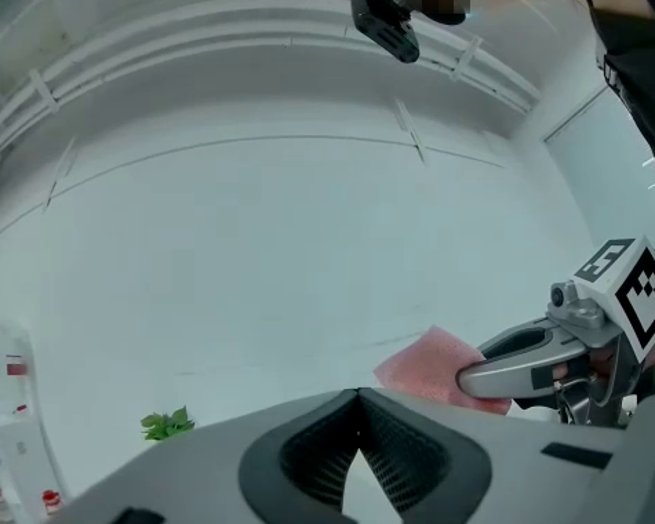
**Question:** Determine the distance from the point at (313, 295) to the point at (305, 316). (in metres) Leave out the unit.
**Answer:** 0.084

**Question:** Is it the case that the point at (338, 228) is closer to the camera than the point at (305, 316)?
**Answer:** no

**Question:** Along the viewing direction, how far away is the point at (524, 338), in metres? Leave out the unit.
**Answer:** 0.138

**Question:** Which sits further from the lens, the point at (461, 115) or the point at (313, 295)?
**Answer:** point at (461, 115)

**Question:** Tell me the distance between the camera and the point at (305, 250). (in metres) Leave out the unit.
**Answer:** 0.836

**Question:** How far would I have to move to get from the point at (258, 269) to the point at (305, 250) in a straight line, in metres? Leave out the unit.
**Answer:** 0.196

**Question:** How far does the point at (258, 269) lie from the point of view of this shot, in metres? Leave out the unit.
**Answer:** 0.792

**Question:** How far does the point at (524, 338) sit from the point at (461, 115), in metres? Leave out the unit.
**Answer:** 1.980

